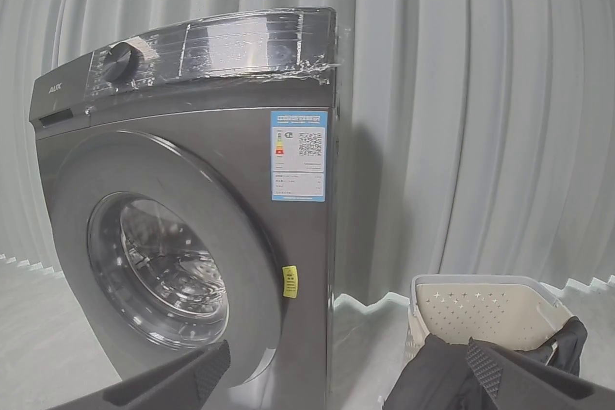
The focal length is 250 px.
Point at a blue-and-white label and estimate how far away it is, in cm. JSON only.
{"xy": [299, 157], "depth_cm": 29.9}
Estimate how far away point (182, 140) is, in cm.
28.9
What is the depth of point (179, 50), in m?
0.25
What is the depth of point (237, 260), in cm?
30.8
